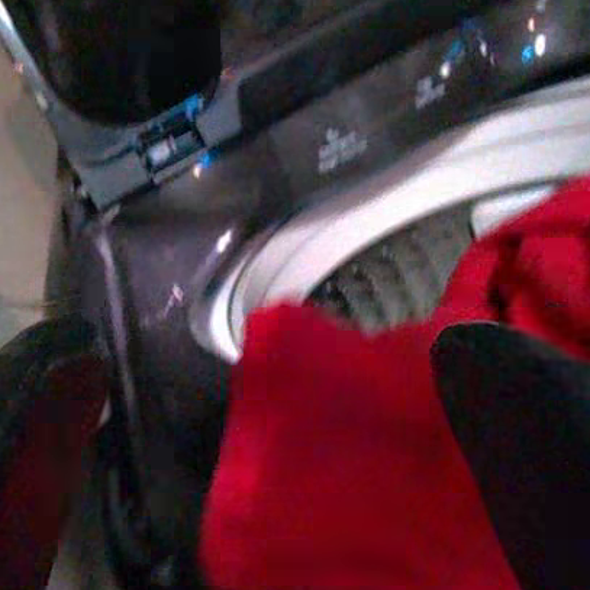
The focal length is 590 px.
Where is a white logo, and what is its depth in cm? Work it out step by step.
Position in the image: (341, 150)
Opposite edges: (319, 150), (364, 150)
Size in the image = 364 - 319 = 45 px
True size: about 3.4 cm
Distance from the camera = focal length * true size / size in the image = 590 * 3.4 / 45 = 44.6 cm
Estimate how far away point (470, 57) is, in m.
0.425
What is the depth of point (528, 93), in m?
0.450
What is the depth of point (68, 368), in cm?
8.4
